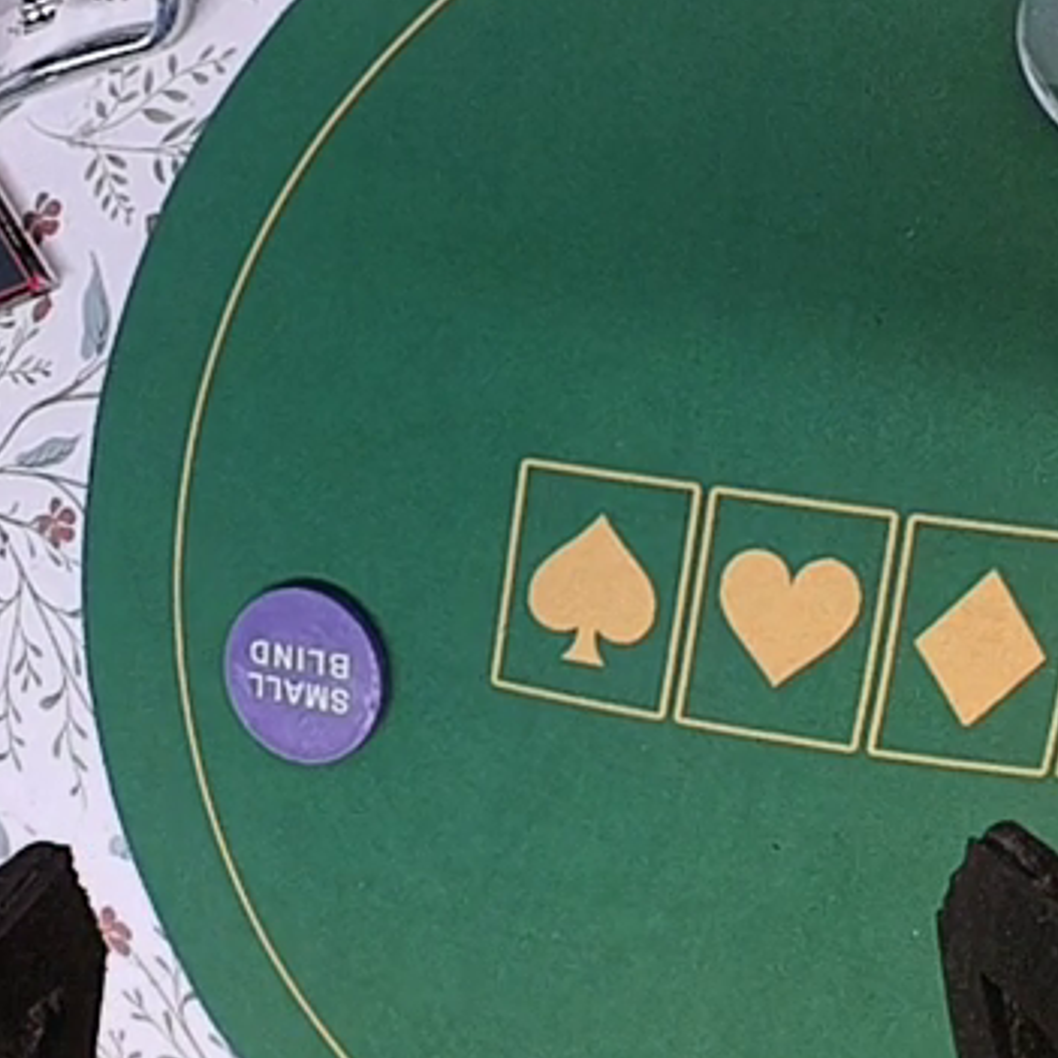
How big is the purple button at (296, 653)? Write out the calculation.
Physical span ≈ 4.7 cm
Opposite edges: (272, 592), (339, 760)
Apparent span = √((339 - 272)² + (760 - 592)²) = 181 px
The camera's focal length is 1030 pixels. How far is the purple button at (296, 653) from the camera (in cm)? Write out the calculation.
Depth = focal length · physical span / apparent span = 1030 · 4.7 / 181 = 26.7 cm
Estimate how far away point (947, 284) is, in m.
0.214
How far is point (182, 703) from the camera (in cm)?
26.9
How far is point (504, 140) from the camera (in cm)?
25.0
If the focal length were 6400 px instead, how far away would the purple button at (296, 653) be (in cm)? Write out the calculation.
Depth = focal length · physical span / apparent span = 6400 · 4.7 / 181 = 166.2 cm
